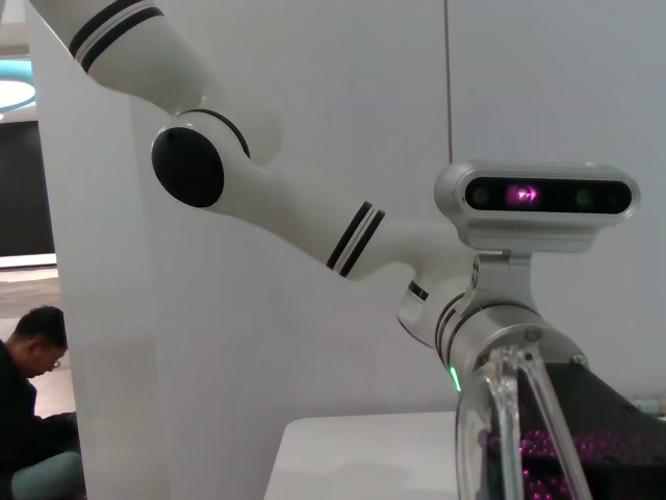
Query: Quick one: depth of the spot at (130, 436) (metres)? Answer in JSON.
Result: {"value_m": 1.384}
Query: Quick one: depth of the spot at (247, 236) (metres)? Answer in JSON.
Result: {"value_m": 0.771}
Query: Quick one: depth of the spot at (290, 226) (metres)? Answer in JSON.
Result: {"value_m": 0.432}
